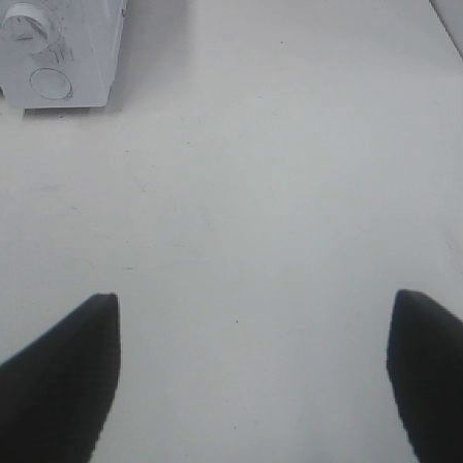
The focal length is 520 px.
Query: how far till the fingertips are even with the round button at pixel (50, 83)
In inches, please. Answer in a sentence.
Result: In the gripper's forward direction, the gap from the tips to the round button at pixel (50, 83) measures 15.3in.
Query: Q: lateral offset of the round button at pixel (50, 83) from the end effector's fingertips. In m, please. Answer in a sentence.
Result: Taken left-right from the claw, the round button at pixel (50, 83) is located 0.182m to the left.
